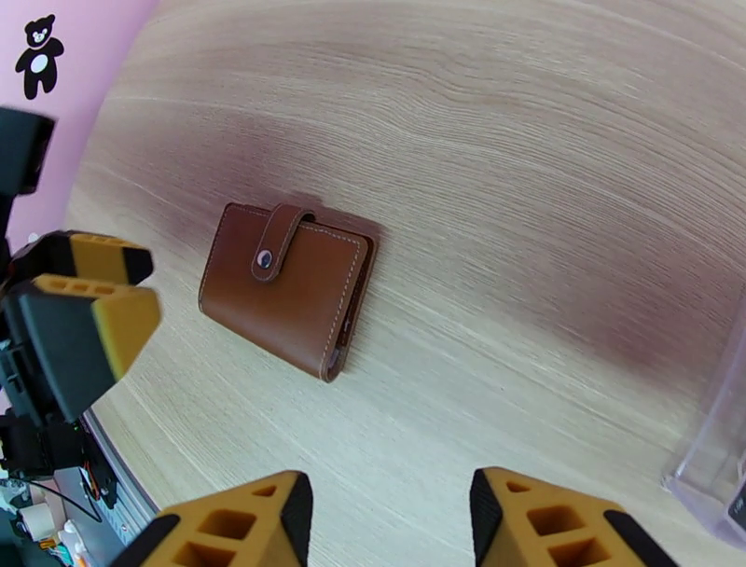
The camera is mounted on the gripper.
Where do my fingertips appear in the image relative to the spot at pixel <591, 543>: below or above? above
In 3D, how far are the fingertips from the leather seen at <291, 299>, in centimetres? 12.7cm
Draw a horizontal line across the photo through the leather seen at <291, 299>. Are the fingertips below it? yes
